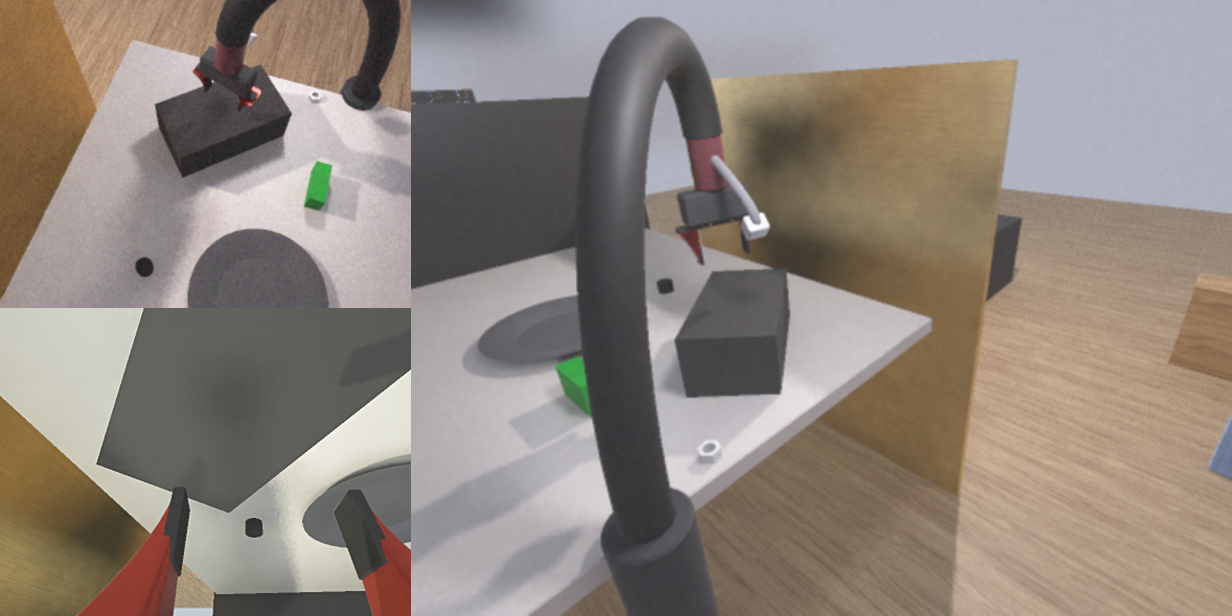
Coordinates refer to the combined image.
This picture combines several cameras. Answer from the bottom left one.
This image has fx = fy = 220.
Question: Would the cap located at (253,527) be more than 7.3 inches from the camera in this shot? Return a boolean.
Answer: true

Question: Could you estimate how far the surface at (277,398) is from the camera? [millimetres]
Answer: 135

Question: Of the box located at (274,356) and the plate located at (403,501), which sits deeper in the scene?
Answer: plate

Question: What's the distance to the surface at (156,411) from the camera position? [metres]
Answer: 0.154

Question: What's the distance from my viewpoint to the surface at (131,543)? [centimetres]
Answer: 79.4

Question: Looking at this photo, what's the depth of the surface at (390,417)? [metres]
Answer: 0.242

